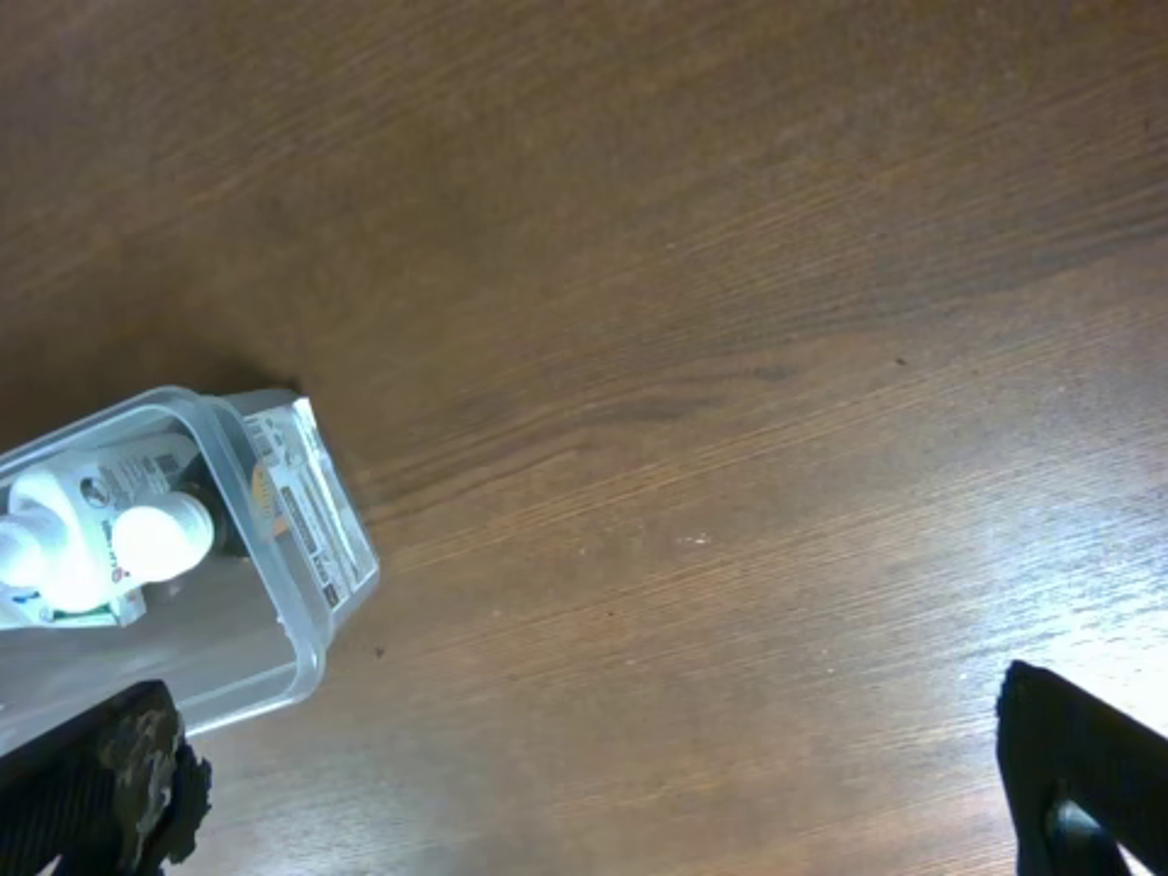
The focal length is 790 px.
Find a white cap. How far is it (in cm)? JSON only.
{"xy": [161, 531], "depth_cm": 28.5}
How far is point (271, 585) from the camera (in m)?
0.301
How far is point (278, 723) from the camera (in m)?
0.434
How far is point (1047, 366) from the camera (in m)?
0.333
